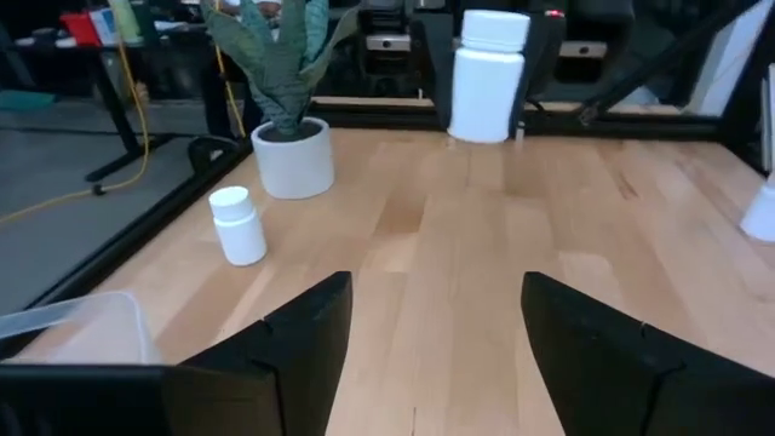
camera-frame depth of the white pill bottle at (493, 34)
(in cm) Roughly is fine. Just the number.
21

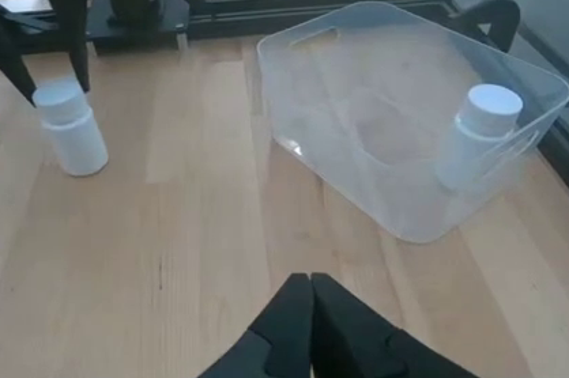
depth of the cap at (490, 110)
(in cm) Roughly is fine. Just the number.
29

